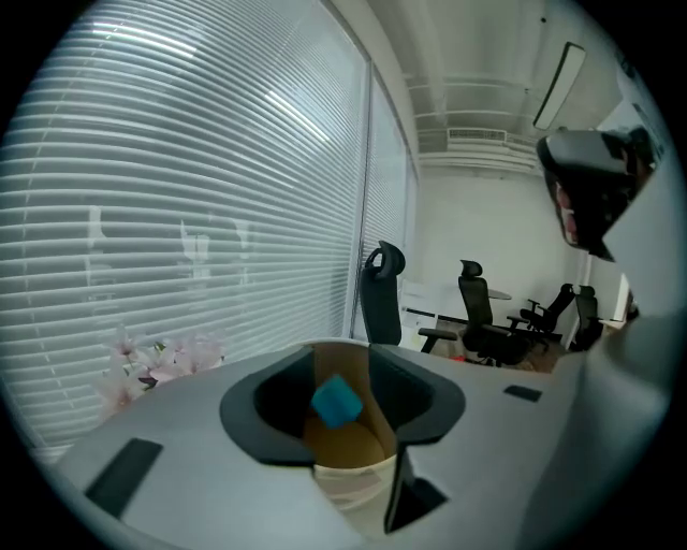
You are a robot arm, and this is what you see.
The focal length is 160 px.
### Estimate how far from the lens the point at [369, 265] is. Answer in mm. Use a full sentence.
The camera is separated from the point at [369, 265] by 793 mm.

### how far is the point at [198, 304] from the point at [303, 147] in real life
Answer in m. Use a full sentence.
Going straight from the point at [303, 147] to the point at [198, 304] covers 0.46 m.

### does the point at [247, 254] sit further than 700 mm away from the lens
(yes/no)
no

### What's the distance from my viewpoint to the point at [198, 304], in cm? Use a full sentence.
The camera is separated from the point at [198, 304] by 23 cm.

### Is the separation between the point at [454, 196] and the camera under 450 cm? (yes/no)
yes

